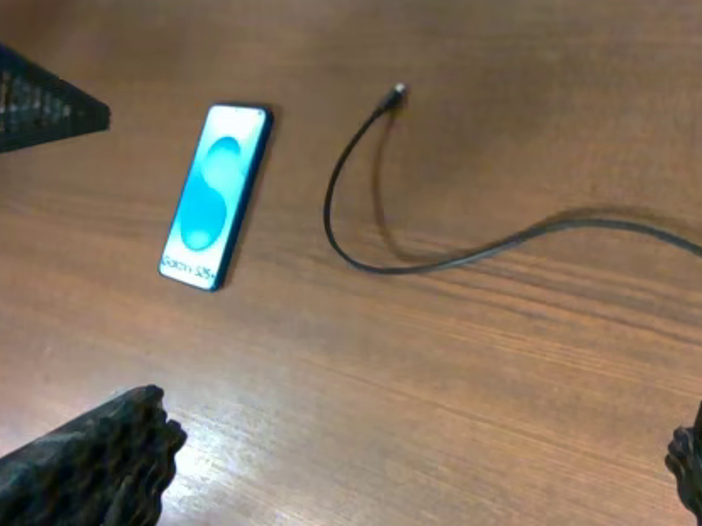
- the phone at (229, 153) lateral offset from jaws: Left by 17.9 cm
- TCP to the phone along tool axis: 38.1 cm
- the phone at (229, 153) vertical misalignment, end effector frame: Down by 7.3 cm
